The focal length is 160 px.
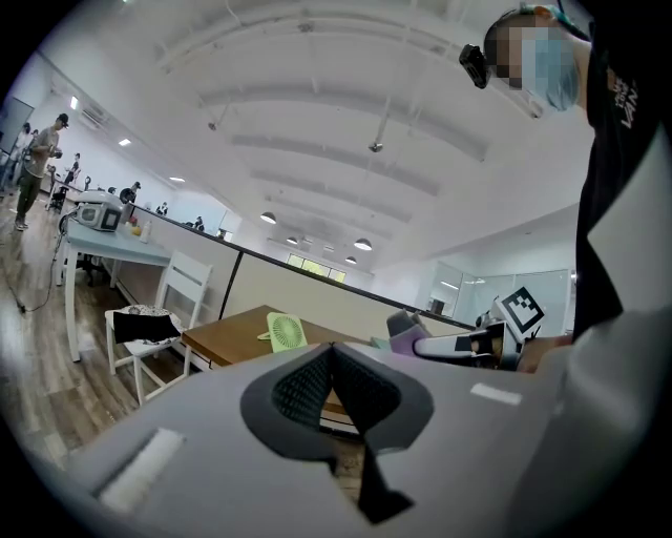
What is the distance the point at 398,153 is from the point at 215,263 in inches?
133.95

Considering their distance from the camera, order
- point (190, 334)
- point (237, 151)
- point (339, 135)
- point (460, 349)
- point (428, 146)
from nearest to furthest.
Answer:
point (460, 349) → point (190, 334) → point (428, 146) → point (339, 135) → point (237, 151)

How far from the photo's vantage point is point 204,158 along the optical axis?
2798mm

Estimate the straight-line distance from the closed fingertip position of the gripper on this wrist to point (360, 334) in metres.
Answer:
0.883

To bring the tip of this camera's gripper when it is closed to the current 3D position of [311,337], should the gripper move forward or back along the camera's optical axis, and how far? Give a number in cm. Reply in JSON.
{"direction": "forward", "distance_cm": 57.3}

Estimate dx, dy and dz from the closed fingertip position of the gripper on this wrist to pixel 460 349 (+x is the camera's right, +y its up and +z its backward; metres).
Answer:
(0.153, -0.051, -0.041)

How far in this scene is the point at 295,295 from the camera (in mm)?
921

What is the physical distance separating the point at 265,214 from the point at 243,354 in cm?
482.9

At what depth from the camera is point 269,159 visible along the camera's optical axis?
145.24 inches

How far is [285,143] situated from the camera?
3166 millimetres

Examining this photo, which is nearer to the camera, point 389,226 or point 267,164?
point 267,164

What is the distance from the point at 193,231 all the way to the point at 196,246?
133mm

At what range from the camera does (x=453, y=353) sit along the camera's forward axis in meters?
0.155

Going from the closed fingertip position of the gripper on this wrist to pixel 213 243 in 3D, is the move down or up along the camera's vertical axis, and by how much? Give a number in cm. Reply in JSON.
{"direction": "up", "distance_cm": 21.1}

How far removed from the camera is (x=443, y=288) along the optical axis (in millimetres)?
3554

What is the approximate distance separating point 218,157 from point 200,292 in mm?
4458

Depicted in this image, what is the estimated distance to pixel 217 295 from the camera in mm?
922

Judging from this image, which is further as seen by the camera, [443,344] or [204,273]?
[204,273]

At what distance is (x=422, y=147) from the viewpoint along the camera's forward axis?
2182mm

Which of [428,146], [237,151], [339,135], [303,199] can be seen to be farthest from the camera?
[303,199]

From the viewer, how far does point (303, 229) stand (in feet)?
21.343

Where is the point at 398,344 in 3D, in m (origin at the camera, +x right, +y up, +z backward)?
(0.094, -0.111, -0.200)

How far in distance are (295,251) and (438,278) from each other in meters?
5.244

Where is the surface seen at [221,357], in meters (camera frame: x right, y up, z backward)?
(-0.273, -0.228, -0.312)

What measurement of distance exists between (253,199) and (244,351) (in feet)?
20.240

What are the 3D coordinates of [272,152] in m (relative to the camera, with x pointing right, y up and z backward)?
(-1.526, 2.929, -3.451)
